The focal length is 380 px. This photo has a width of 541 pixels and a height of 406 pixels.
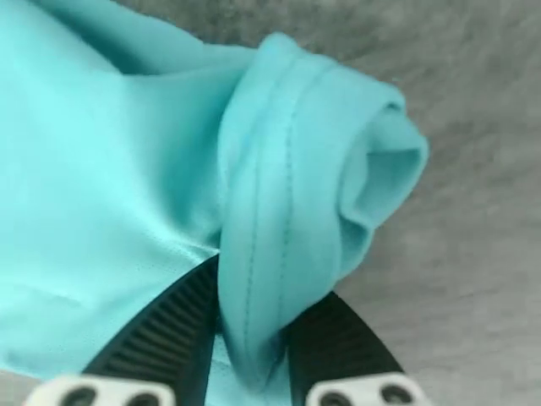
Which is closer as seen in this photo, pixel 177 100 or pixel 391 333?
pixel 177 100

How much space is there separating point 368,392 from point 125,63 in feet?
0.356

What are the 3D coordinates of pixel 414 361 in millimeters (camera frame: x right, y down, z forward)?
(65, 76, 183)

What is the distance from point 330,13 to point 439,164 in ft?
0.204

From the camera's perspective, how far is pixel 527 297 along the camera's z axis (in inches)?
6.25

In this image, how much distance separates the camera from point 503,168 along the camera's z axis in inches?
5.22

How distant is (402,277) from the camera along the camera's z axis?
159 millimetres

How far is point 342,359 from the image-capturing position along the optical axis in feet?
0.281

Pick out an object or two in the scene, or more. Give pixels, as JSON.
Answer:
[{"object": "teal shirt", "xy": [128, 170]}]

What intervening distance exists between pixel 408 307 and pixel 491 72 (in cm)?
9.9

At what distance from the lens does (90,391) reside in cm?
7.1

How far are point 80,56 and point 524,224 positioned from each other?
16.1 centimetres

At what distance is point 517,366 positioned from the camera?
0.180 metres

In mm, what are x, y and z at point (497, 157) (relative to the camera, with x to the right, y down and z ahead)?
(75, -16, 131)

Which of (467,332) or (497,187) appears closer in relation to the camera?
(497,187)

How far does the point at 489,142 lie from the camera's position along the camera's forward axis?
0.422 ft

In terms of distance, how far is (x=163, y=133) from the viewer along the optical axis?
0.385 ft

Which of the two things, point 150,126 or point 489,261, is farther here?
point 489,261
